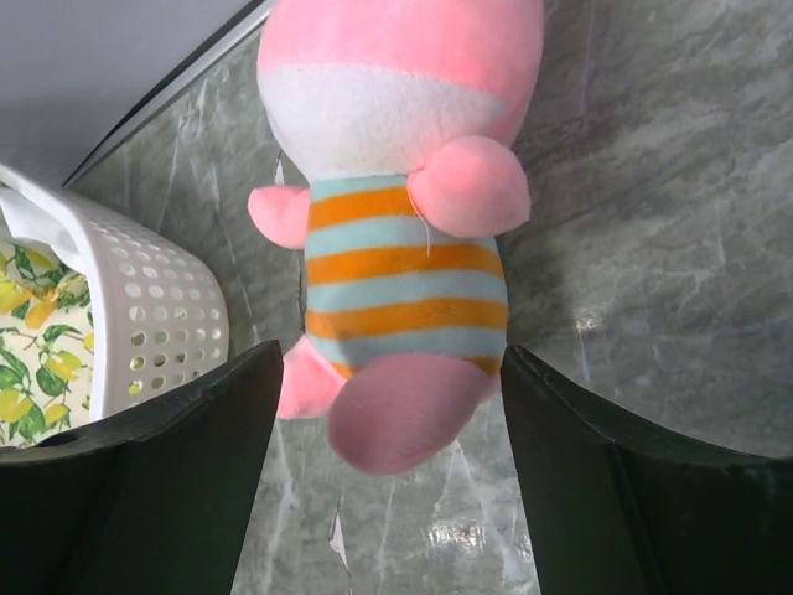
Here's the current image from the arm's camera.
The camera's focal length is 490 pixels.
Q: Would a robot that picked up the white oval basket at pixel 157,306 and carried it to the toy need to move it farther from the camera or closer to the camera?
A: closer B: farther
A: A
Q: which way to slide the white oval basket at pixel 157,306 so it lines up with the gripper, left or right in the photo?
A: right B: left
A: A
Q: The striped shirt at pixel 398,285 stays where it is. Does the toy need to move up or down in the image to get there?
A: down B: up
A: A
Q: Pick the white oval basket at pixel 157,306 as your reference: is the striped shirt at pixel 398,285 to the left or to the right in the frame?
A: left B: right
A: B
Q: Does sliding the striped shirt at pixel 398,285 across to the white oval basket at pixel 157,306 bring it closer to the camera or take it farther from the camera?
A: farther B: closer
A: A
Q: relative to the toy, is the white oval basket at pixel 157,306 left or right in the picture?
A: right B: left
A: B
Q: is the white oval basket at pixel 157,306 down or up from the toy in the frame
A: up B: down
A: B
